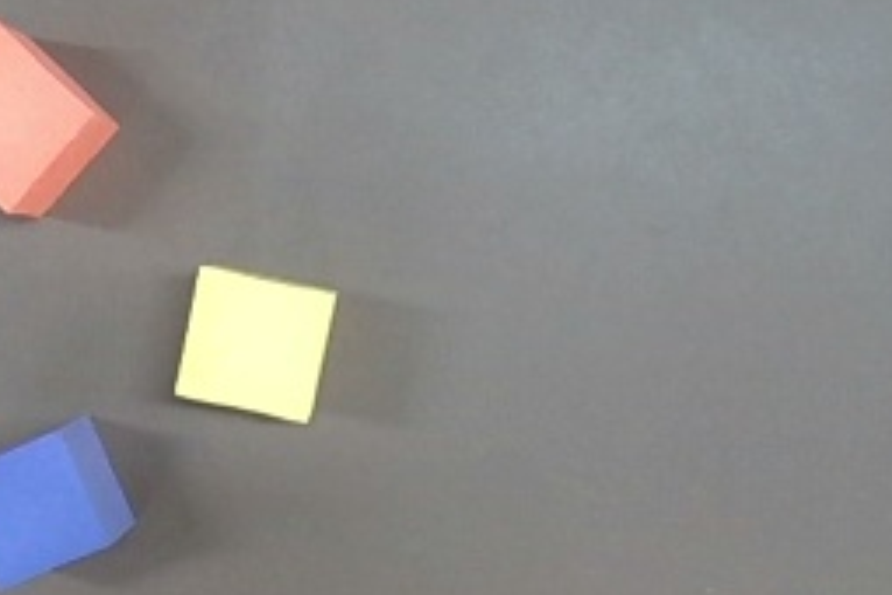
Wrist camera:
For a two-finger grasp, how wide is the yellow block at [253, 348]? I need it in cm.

6.3 cm.

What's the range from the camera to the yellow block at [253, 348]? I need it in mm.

611 mm.

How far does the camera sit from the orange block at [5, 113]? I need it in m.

0.598 m.

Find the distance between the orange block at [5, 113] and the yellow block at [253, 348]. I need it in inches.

5.9 in.

